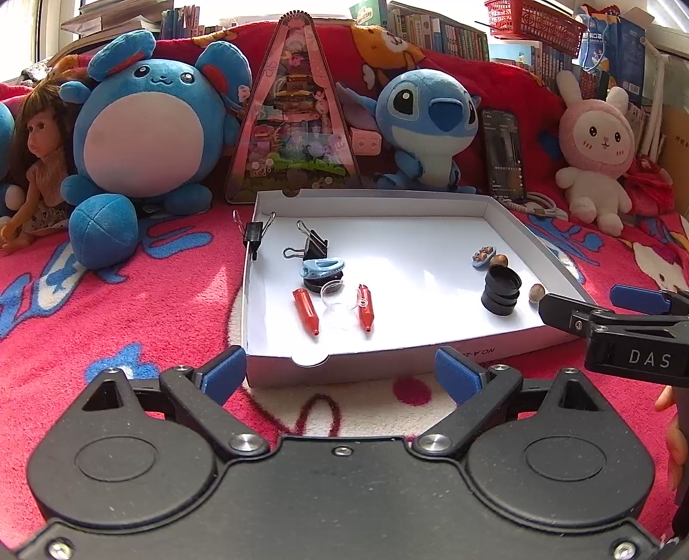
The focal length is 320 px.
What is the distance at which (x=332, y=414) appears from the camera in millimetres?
178

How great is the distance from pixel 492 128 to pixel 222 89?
42.6 centimetres

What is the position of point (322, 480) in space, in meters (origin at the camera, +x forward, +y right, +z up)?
(0.049, -0.004, -0.038)

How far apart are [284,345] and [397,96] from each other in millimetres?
324

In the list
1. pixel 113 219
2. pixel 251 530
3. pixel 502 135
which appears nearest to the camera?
pixel 251 530

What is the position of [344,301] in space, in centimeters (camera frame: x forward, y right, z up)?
(25.6, 0.2, -2.4)

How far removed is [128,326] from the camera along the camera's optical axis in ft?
0.70

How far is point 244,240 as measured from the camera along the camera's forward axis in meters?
0.26

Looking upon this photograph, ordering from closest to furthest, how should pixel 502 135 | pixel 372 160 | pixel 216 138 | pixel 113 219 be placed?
pixel 113 219 < pixel 216 138 < pixel 372 160 < pixel 502 135

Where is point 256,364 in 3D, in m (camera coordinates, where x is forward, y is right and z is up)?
(0.170, -0.048, -0.052)

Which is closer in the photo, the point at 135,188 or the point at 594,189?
the point at 135,188

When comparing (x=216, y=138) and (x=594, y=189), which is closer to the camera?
(x=216, y=138)

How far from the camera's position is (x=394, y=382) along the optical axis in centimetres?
20.0

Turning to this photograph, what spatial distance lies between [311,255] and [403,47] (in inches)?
14.52

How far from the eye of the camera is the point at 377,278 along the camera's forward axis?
28.3 cm

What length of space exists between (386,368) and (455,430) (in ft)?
0.43

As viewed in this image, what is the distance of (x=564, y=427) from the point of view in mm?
55

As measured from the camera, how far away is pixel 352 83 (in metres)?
0.42

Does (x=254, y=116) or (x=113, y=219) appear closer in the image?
(x=113, y=219)

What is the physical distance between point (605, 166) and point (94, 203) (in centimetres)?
75.2

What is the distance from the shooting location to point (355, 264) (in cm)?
29.8

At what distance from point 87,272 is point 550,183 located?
723 millimetres

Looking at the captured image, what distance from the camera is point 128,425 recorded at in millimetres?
56
